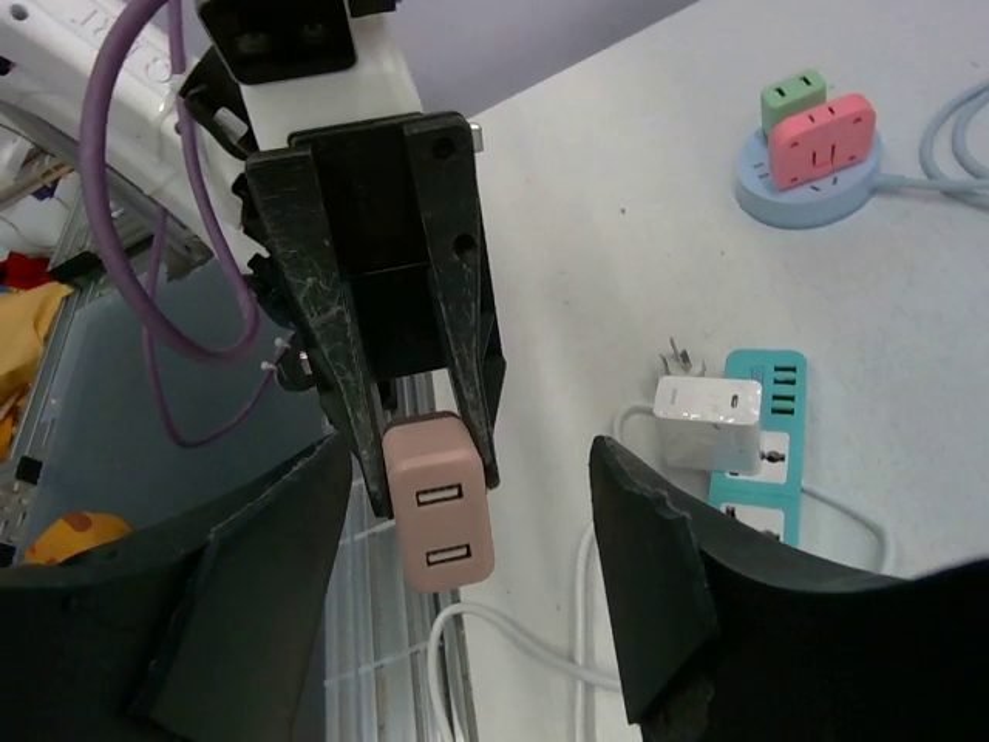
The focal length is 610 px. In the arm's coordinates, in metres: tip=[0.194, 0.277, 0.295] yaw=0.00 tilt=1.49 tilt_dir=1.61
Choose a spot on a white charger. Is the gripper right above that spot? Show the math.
White charger: at (708, 416)
Where the gripper would land: (663, 647)
Gap right in the picture ≈ 0.055 m
Gap up in the picture ≈ 0.094 m
Picture right, in the arm's axes = (cos(yaw), sin(yaw)) = (cos(0.00), sin(0.00)) = (1.000, 0.000)
Picture up, in the arm's axes = (-sin(yaw), cos(yaw)) = (0.000, 1.000)
Move = gap right * picture right + gap up * picture up = 0.055 * (1.000, 0.000) + 0.094 * (0.000, 1.000) = (0.055, 0.094) m
New position = tip + move = (0.194, 0.277) + (0.055, 0.094) = (0.249, 0.371) m
Distance to move = sqrt(0.055^2 + 0.094^2) = 0.109 m
Lined up (within 0.02 m)? 0.109 >= 0.02, so no
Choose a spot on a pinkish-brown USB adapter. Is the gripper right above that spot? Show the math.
Pinkish-brown USB adapter: at (435, 464)
Where the gripper would land: (663, 647)
Gap right in the picture ≈ -0.014 m
Gap up in the picture ≈ 0.002 m
Picture right, in the arm's axes = (cos(yaw), sin(yaw)) = (cos(0.00), sin(0.00)) = (1.000, 0.000)
Picture up, in the arm's axes = (-sin(yaw), cos(yaw)) = (0.000, 1.000)
Move = gap right * picture right + gap up * picture up = -0.014 * (1.000, 0.000) + 0.002 * (0.000, 1.000) = (-0.014, 0.002) m
New position = tip + move = (0.194, 0.277) + (-0.014, 0.002) = (0.180, 0.279) m
Distance to move = sqrt((-0.014)^2 + 0.002^2) = 0.014 m
Lined up (within 0.02 m)? 0.014 < 0.02, so yes
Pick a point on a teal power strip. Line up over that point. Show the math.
Teal power strip: at (764, 498)
Where the gripper would land: (663, 647)
Gap right in the picture ≈ 0.074 m
Gap up in the picture ≈ 0.066 m
Picture right, in the arm's axes = (cos(yaw), sin(yaw)) = (cos(0.00), sin(0.00)) = (1.000, 0.000)
Picture up, in the arm's axes = (-sin(yaw), cos(yaw)) = (0.000, 1.000)
Move = gap right * picture right + gap up * picture up = 0.074 * (1.000, 0.000) + 0.066 * (0.000, 1.000) = (0.074, 0.066) m
New position = tip + move = (0.194, 0.277) + (0.074, 0.066) = (0.268, 0.343) m
Distance to move = sqrt(0.074^2 + 0.066^2) = 0.099 m
Already lined up (within 0.02 m)? 0.099 >= 0.02, so no
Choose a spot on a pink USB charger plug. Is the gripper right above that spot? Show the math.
Pink USB charger plug: at (822, 139)
Where the gripper would land: (663, 647)
Gap right in the picture ≈ 0.166 m
Gap up in the picture ≈ 0.296 m
Picture right, in the arm's axes = (cos(yaw), sin(yaw)) = (cos(0.00), sin(0.00)) = (1.000, 0.000)
Picture up, in the arm's axes = (-sin(yaw), cos(yaw)) = (0.000, 1.000)
Move = gap right * picture right + gap up * picture up = 0.166 * (1.000, 0.000) + 0.296 * (0.000, 1.000) = (0.166, 0.296) m
New position = tip + move = (0.194, 0.277) + (0.166, 0.296) = (0.360, 0.573) m
Distance to move = sqrt(0.166^2 + 0.296^2) = 0.339 m
Lined up (within 0.02 m)? 0.339 >= 0.02, so no
